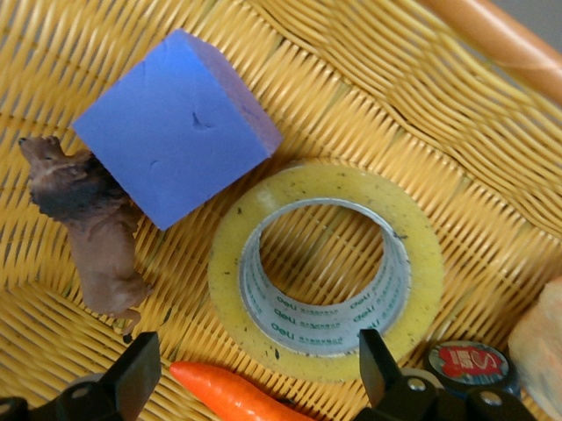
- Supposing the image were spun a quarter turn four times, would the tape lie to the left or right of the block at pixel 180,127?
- Right
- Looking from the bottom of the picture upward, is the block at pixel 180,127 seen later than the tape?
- Yes
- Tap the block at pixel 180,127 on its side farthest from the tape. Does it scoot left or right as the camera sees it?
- Right
